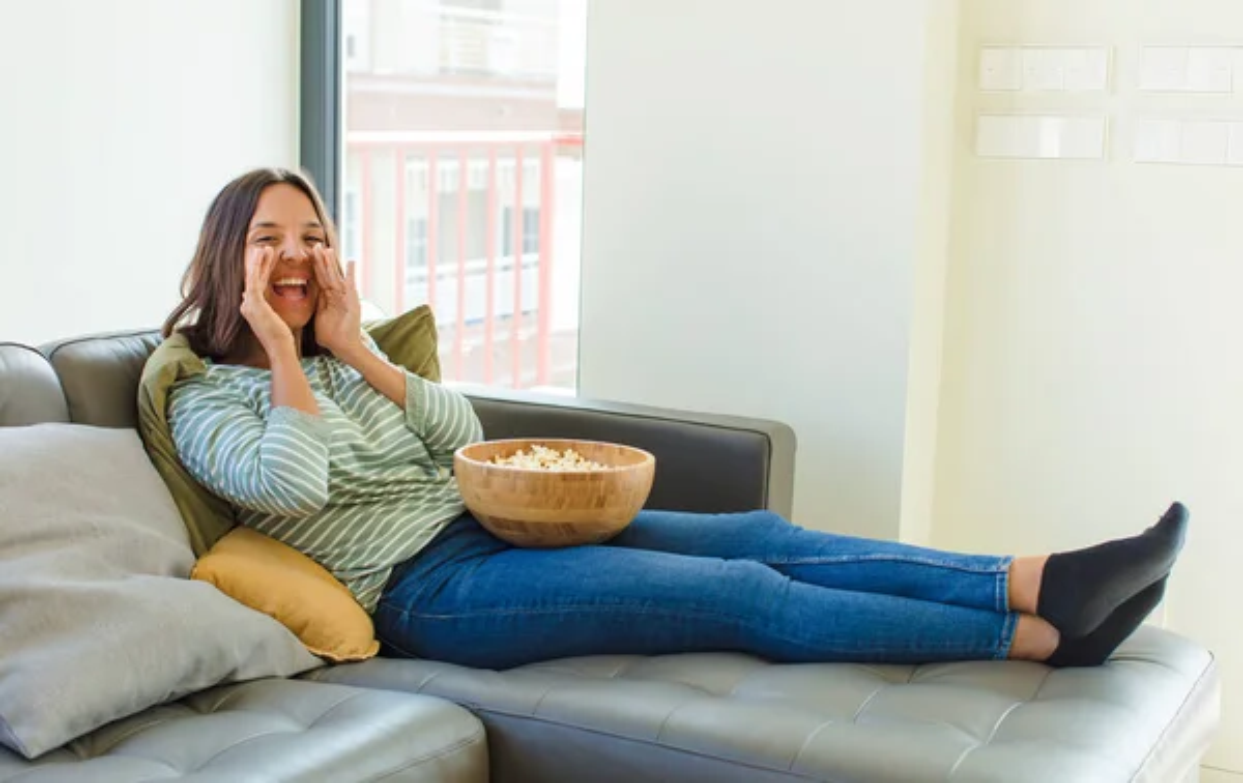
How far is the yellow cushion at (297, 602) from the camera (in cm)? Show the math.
Opposite edges: (212, 544), (378, 650)
Physical size: about 27.3 cm
Apparent size = sqrt((378 - 212)^2 + (650 - 544)^2) = 197 px
Focal length: about 1640 px
Distance from the camera = focal length * physical size / apparent size = 1640 * 27.3 / 197 = 227.3 cm
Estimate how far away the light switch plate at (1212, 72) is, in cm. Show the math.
Opposite edges: (1186, 69), (1233, 69)
Physical size: about 8.3 cm
Apparent size = 1233 - 1186 = 47 px
Distance from the camera = focal length * physical size / apparent size = 1640 * 8.3 / 47 = 289.6 cm
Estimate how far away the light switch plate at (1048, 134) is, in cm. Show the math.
Opposite edges: (976, 135), (1105, 137)
Physical size: about 23.8 cm
Apparent size = sqrt((1105 - 976)^2 + (137 - 135)^2) = 129 px
Distance from the camera = focal length * physical size / apparent size = 1640 * 23.8 / 129 = 302.6 cm
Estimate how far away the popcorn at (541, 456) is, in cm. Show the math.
Opposite edges: (490, 460), (605, 465)
Physical size: about 17.7 cm
Apparent size = sqrt((605 - 490)^2 + (465 - 460)^2) = 115 px
Distance from the camera = focal length * physical size / apparent size = 1640 * 17.7 / 115 = 252.4 cm
